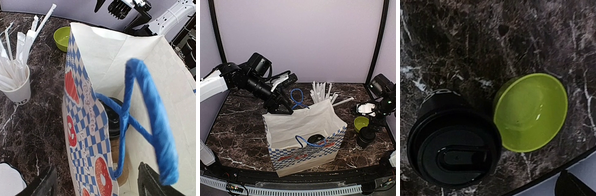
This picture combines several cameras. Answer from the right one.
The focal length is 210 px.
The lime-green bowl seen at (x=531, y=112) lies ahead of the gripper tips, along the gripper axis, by 19 cm.
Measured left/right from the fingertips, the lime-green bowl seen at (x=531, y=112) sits 9 cm to the right.
